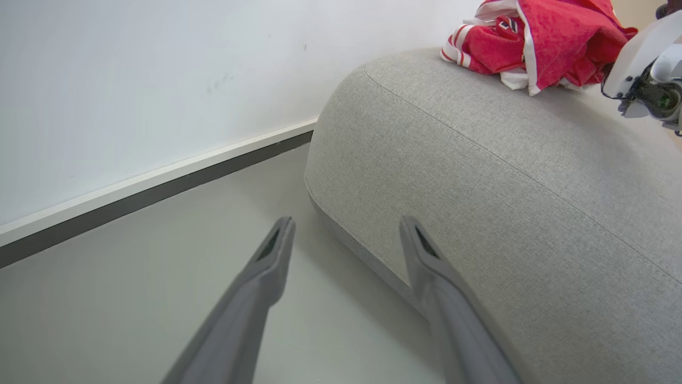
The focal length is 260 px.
range to the seat at pixel 479,160 (millimeters) = 280
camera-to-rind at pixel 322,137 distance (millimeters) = rind not found
distance from camera to point 350,29 (millimeters) = 600
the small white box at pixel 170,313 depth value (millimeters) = not in view
distance camera to point 422,324 (millimeters) = 467
